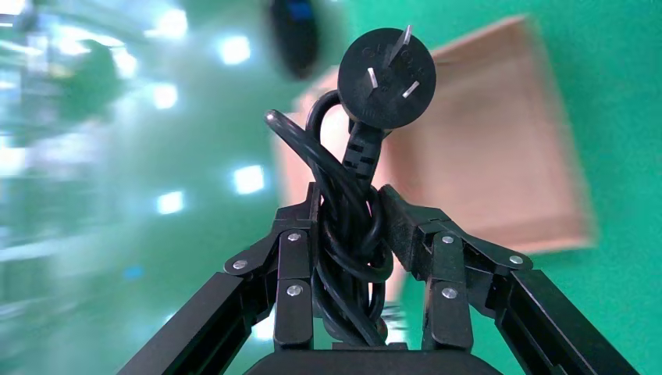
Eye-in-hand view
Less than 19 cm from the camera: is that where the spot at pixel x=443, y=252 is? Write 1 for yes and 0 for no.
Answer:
1
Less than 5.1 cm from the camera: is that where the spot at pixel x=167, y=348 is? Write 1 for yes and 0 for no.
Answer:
0
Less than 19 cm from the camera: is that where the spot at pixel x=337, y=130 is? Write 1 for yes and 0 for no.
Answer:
0
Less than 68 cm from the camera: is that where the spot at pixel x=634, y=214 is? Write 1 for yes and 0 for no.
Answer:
1
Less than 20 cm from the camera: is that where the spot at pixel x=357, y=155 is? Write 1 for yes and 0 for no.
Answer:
1
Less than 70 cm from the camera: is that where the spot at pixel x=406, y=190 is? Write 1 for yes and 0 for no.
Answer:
1
